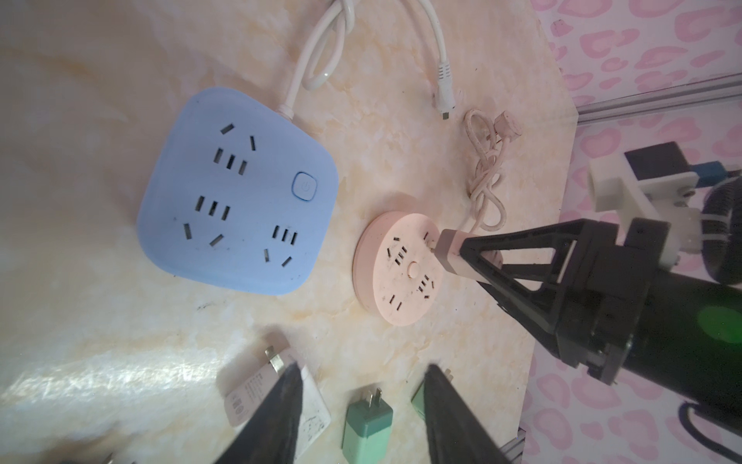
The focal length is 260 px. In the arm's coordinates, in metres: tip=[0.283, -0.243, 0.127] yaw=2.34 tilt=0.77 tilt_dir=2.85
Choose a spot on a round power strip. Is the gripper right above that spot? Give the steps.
Round power strip: pixel (398, 269)
Spot straight below the gripper: (255, 292)
Offset right in the image ≈ 0.113 m
Offset up in the image ≈ 0.002 m
Image right, in the arm's axes = (cos(yaw), sin(yaw)) = (cos(2.34), sin(2.34)) = (-0.696, 0.718)
Image up, in the arm's axes = (-sin(yaw), cos(yaw)) = (-0.718, -0.696)
Move = offset right × image right + offset up × image up = 0.113 × (-0.696, 0.718) + 0.002 × (-0.718, -0.696) = (-0.080, 0.080) m
Goal = tip + move = (0.283, -0.243) + (-0.080, 0.080) = (0.203, -0.163) m
Length of the move = √((-0.080)² + 0.080²) = 0.113 m
Lined up (within 0.02 m)? 0.113 ≥ 0.02, so no
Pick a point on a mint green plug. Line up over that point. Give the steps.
Mint green plug: pixel (367, 432)
Spot straight below the gripper: (255, 292)
Offset right in the image ≈ 0.081 m
Offset up in the image ≈ -0.132 m
Image right, in the arm's axes = (cos(yaw), sin(yaw)) = (cos(2.34), sin(2.34)) = (-0.696, 0.718)
Image up, in the arm's axes = (-sin(yaw), cos(yaw)) = (-0.718, -0.696)
Move = offset right × image right + offset up × image up = 0.081 × (-0.696, 0.718) + (-0.132) × (-0.718, -0.696) = (0.038, 0.150) m
Goal = tip + move = (0.283, -0.243) + (0.038, 0.150) = (0.321, -0.093) m
Length of the move = √(0.038² + 0.150²) = 0.155 m
Lined up before the move (within 0.02 m)? 0.155 ≥ 0.02, so no
